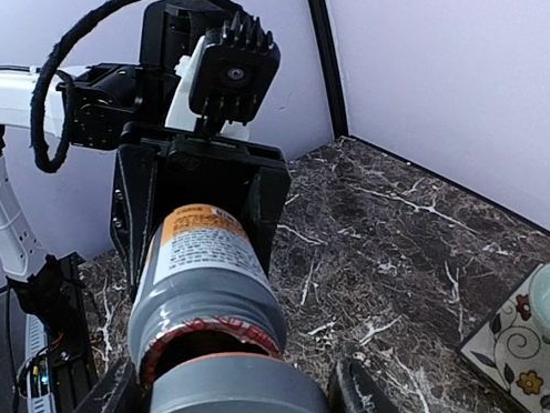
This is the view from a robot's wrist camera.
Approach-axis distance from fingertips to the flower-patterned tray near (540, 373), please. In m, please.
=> It's 0.121 m.
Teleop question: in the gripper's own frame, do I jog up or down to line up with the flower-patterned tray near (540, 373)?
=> You'd move down.
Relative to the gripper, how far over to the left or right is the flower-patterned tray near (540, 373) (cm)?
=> For the flower-patterned tray near (540, 373): 35.3 cm right.
